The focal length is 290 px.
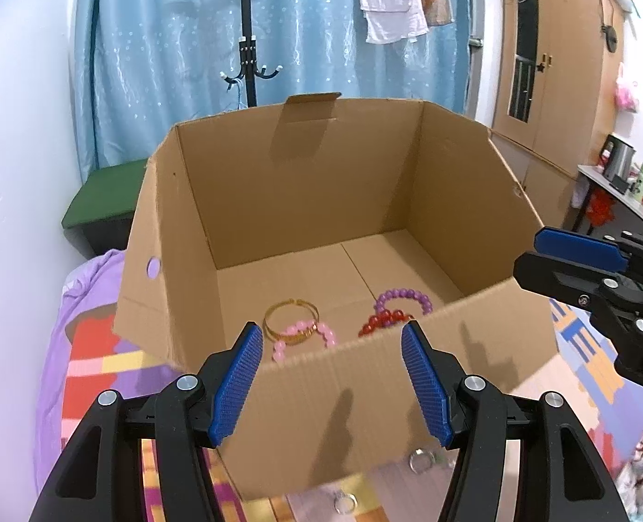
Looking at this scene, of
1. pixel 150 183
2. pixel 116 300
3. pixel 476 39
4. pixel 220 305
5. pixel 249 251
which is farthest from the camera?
pixel 476 39

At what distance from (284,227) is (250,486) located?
306 mm

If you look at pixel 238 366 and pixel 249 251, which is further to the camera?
pixel 249 251

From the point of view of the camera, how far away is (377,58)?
1051 millimetres

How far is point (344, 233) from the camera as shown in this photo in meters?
0.419

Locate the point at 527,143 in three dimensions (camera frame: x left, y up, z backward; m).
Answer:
(-1.210, 0.699, -1.271)

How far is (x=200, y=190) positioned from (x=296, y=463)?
0.290 meters

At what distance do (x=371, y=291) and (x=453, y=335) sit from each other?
178 millimetres

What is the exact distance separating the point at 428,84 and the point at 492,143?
125.4 centimetres

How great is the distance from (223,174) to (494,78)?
6.098 feet

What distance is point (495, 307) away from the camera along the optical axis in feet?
0.634

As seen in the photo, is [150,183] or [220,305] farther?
[220,305]

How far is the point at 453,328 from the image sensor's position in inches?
7.22

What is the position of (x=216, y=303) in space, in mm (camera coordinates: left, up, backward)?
(123, -50, -318)

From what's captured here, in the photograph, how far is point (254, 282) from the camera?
37.2cm

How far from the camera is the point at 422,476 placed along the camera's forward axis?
19.1 centimetres

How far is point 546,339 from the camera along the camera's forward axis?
201 mm

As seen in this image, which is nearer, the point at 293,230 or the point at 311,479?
the point at 311,479

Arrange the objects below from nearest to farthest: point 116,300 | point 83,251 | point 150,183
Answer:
point 150,183 → point 116,300 → point 83,251

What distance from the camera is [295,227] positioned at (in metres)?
0.385

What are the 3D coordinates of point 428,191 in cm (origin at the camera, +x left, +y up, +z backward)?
(-14.8, 9.6, -37.2)

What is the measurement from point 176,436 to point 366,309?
11.66 inches

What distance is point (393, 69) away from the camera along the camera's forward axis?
1.102 meters
